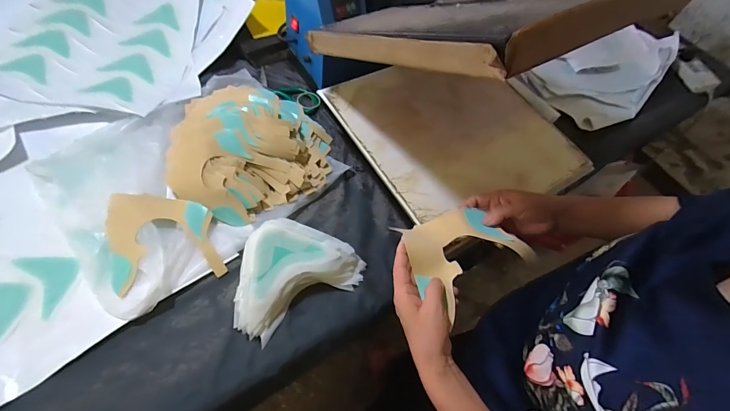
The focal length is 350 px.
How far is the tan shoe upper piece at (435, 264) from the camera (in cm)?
48.3
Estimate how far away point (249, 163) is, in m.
0.618
